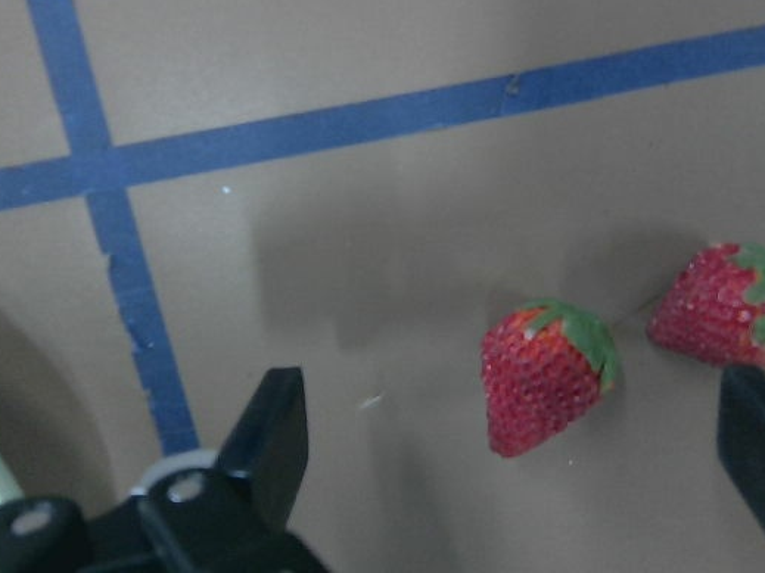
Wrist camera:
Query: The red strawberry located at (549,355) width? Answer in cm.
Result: 3.6
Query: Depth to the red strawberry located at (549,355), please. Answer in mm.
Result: 168
